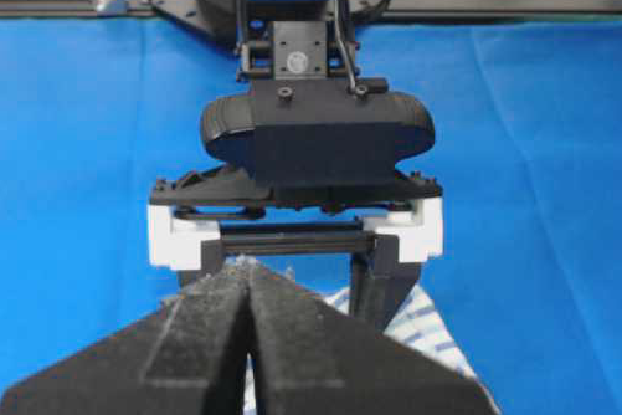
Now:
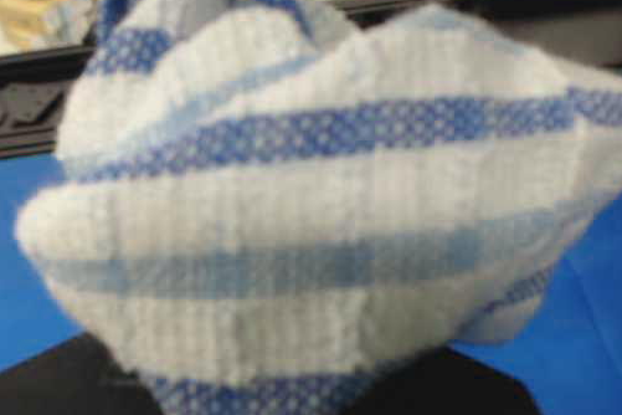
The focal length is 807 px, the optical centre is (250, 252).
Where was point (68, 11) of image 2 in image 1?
out of view
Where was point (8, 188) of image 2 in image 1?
[42, 42]
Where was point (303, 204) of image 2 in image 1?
out of view
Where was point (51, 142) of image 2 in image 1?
[83, 11]
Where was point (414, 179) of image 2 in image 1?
out of view
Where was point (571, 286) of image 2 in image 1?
[520, 171]
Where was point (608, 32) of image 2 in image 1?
out of view
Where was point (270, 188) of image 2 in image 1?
out of view
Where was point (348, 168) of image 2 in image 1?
out of view
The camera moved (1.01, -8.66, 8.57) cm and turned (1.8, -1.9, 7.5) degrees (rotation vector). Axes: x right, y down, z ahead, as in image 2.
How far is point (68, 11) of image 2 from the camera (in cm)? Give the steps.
Same point in image 1: out of view, so can't triangulate
Depth ≈ 264.3 cm
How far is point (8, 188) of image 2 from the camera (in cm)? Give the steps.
Same point in image 1: (42, 42)
Lens distortion: small
With the camera's turn undone = (42, 42) rotated by (-1.8, 1.9, -7.5) degrees = (48, 97)
Parallax in y = 97 − 188 = -91 px
Pixels from centre = 97 − 252 = -155 px
Depth = (focal length × move down − pixels from centre × move ahead) / parallax = (807 × (-8.66) − (-155) × 8.57) / (-91) = (-6988.62 − (-1328.35)) / (-91) = -5660.27 / (-91) = 62.2 cm
